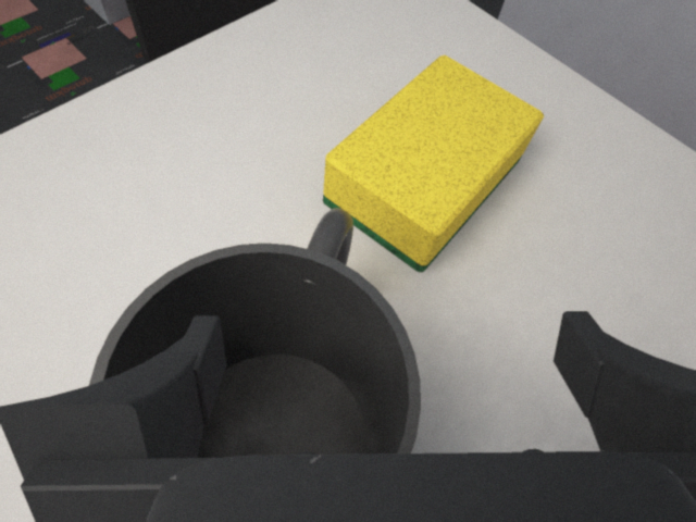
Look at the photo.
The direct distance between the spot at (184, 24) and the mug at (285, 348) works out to 1391 mm.
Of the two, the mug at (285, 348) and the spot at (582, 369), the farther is the mug at (285, 348).
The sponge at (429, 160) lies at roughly 235 mm from the camera.
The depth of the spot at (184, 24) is 1366 mm.
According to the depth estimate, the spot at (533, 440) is 213 mm from the camera.
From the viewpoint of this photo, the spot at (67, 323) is 221 mm away.
